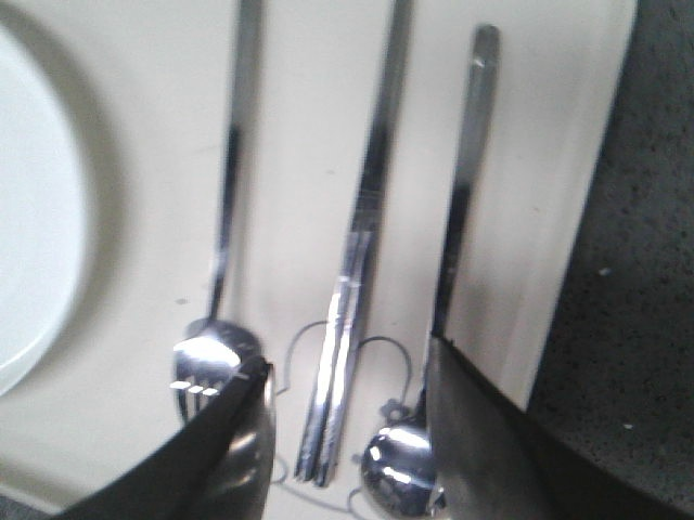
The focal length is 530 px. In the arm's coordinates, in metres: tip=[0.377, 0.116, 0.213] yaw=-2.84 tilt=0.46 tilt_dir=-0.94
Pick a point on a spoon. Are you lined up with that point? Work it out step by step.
Spoon: pixel (398, 465)
Where the gripper would land: (392, 346)
Error right in the picture ≈ 0.000 m
Error up in the picture ≈ -0.044 m
Picture right, in the arm's axes = (cos(yaw), sin(yaw)) = (cos(-2.84), sin(-2.84)) = (-0.955, -0.297)
Picture up, in the arm's axes = (-sin(yaw), cos(yaw)) = (0.297, -0.955)
Move = error right × picture right + error up × picture up = 0.000 × (-0.955, -0.297) + (-0.044) × (0.297, -0.955) = (-0.013, 0.042) m
New position = tip + move = (0.377, 0.116) + (-0.013, 0.042) = (0.364, 0.158) m
Distance to move = √((-0.013)² + 0.042²) = 0.044 m
Lined up (within 0.02 m)? 0.044 ≥ 0.02, so no
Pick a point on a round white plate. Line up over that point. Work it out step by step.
Round white plate: pixel (41, 179)
Where the gripper would land: (392, 346)
Error right in the picture ≈ -0.139 m
Error up in the picture ≈ 0.071 m
Picture right, in the arm's axes = (cos(yaw), sin(yaw)) = (cos(-2.84), sin(-2.84)) = (-0.955, -0.297)
Picture up, in the arm's axes = (-sin(yaw), cos(yaw)) = (0.297, -0.955)
Move = error right × picture right + error up × picture up = -0.139 × (-0.955, -0.297) + 0.071 × (0.297, -0.955) = (0.154, -0.027) m
New position = tip + move = (0.377, 0.116) + (0.154, -0.027) = (0.531, 0.089) m
Distance to move = √(0.154² + (-0.027)²) = 0.156 m
Lined up before moving (within 0.02 m)? 0.156 ≥ 0.02, so no
